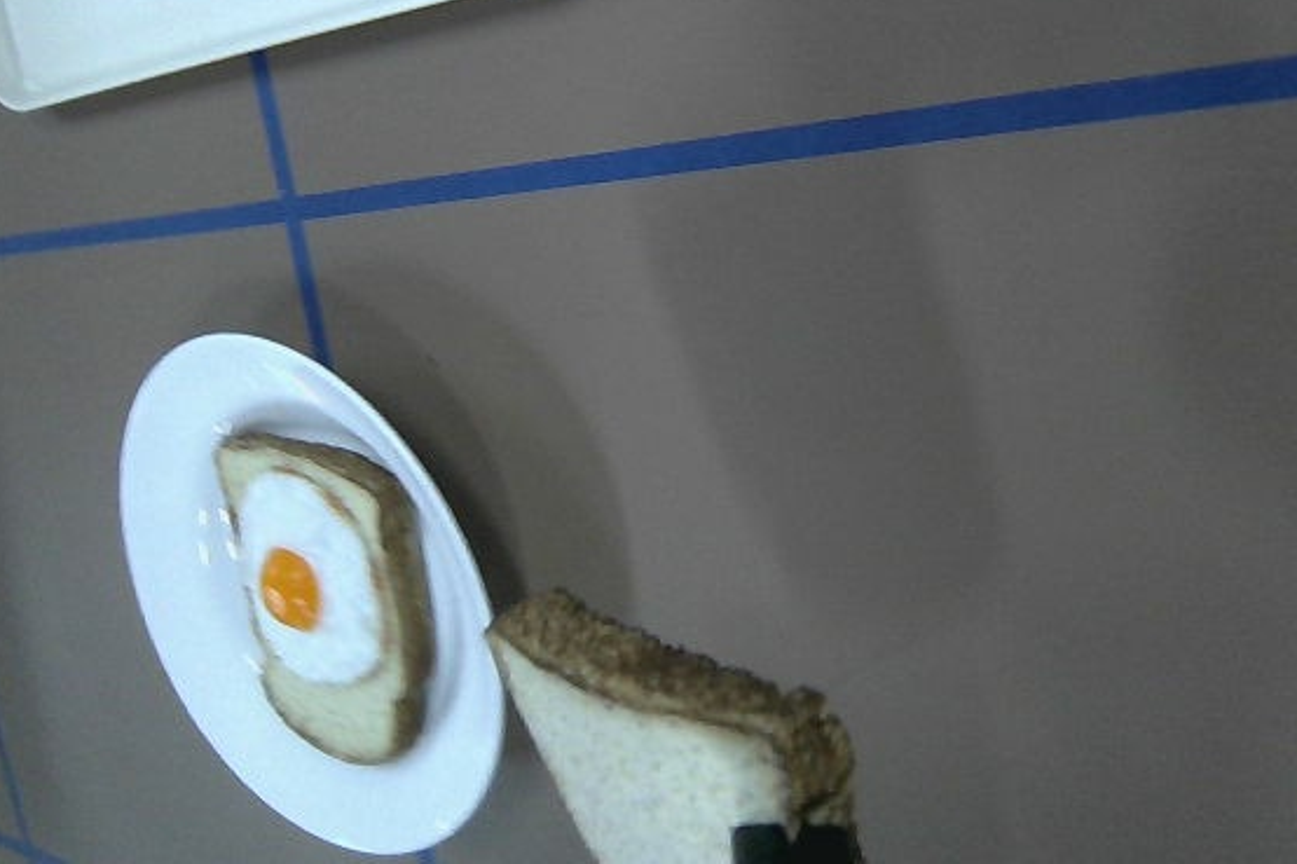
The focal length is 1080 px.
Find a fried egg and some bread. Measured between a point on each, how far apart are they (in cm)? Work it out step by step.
Fried egg: at (305, 560), depth ≈ 44.2 cm
Bread: at (668, 748), depth ≈ 15.5 cm
Offset in the image plane ≈ 16.2 cm
Depth offset = 44.2 − 15.5 = 28.7 cm
Straight-line distance = √(offset in the image plane² + depth offset²) = √(16.2² + 28.7²) = 33.0 cm
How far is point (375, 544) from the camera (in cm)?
42.1
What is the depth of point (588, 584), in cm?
40.3
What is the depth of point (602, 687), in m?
0.165
